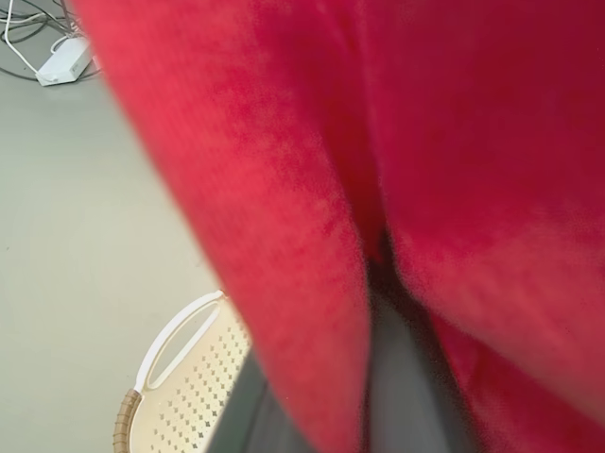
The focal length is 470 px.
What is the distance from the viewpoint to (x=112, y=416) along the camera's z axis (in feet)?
1.932

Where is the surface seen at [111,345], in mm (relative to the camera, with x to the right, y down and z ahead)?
(-250, 155, 651)

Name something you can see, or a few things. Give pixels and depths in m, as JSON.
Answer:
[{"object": "basket", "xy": [184, 402], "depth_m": 0.495}]

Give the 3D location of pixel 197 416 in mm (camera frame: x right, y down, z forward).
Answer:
(-109, 198, 517)

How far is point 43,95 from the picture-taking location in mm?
1111

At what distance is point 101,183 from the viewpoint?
876 mm

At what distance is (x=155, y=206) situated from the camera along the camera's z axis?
0.819 meters

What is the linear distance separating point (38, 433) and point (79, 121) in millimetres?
663

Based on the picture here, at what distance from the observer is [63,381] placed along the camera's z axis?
2.060 ft

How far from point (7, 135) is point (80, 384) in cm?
65.3

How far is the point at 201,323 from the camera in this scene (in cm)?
48.4

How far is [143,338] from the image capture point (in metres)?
0.651

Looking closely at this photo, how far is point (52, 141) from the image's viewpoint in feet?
3.217
